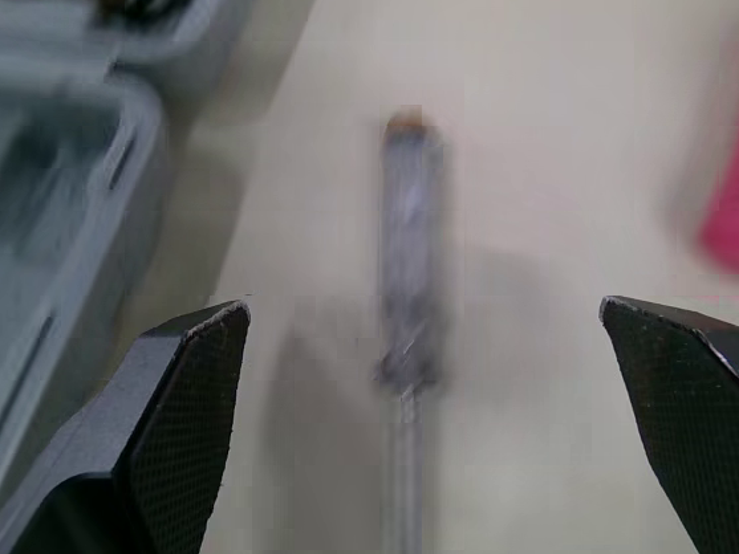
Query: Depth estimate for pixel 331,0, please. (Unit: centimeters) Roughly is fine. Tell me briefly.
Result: It's about 16 cm away.
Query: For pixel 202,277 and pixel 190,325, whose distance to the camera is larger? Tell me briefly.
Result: Probably pixel 202,277.
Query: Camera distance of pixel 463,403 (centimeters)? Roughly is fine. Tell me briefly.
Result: 11 cm from the camera.
